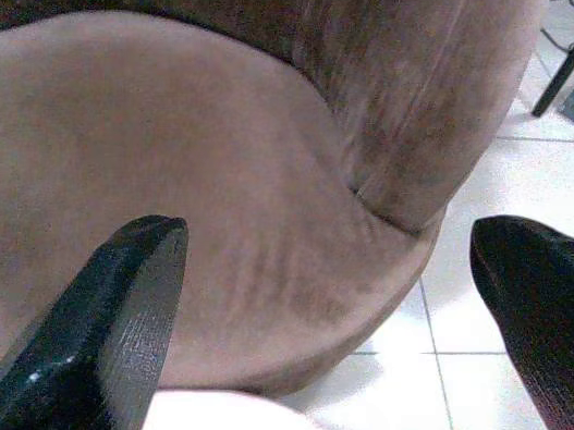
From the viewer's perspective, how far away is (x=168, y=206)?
1.478 feet

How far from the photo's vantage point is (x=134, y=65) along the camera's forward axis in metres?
0.574

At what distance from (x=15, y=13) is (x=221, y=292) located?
538mm

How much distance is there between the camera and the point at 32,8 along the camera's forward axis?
641 millimetres

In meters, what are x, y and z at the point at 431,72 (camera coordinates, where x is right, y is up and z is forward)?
(0.123, 0.122, 0.369)

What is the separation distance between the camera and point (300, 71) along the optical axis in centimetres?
62.9

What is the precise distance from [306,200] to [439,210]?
14.1 centimetres

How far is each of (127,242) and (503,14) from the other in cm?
37.8

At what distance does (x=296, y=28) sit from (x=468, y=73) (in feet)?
0.986

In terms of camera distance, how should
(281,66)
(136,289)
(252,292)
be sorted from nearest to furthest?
(136,289) → (252,292) → (281,66)

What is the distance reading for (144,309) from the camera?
0.245ft

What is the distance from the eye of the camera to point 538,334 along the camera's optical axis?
79mm

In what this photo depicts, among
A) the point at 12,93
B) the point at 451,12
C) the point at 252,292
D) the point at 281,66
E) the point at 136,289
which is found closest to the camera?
the point at 136,289

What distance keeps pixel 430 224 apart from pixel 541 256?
0.454m

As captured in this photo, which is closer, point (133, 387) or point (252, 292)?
point (133, 387)

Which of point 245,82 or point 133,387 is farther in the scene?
point 245,82

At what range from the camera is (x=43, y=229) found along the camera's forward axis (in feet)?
1.407

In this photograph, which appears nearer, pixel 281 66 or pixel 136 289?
pixel 136 289

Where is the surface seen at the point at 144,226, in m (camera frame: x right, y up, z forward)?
(-0.029, -0.002, 0.089)

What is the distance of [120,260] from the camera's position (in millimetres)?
74

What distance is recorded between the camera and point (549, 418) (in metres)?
0.078

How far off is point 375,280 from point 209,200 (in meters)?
0.193

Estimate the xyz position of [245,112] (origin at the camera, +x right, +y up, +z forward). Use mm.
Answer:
(-53, 129, 548)
